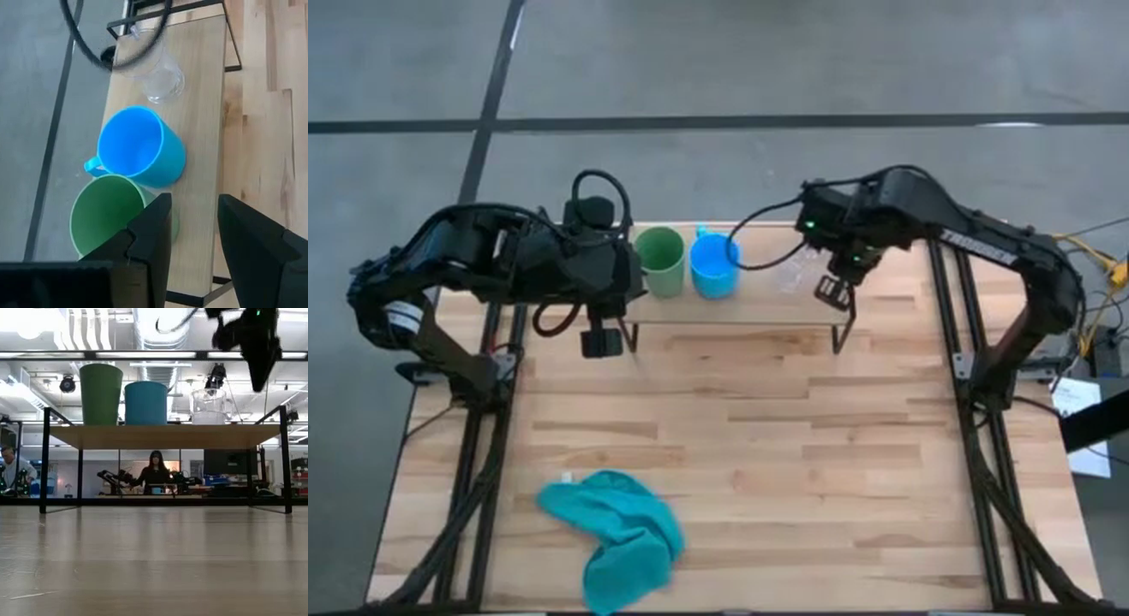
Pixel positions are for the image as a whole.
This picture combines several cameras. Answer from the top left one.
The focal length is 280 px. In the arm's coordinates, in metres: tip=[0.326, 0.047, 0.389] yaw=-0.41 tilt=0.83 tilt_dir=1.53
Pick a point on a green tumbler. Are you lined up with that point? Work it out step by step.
Green tumbler: pixel (108, 224)
Going straight down, the gripper lands at: (270, 260)
Gap right in the image ≈ -0.152 m
Gap up in the image ≈ 0.030 m
Image right, in the arm's axes = (cos(yaw), sin(yaw)) = (cos(-0.41), sin(-0.41)) = (0.917, -0.399)
Image up, in the arm's axes = (-sin(yaw), cos(yaw)) = (0.399, 0.917)
Move = gap right × image right + gap up × image up = -0.152 × (0.917, -0.399) + 0.030 × (0.399, 0.917) = (-0.127, 0.088) m
Goal = tip + move = (0.326, 0.047) + (-0.127, 0.088) = (0.199, 0.135) m
Length of the move = √((-0.127)² + 0.088²) = 0.155 m
Lined up (within 0.02 m)? 0.155 ≥ 0.02, so no
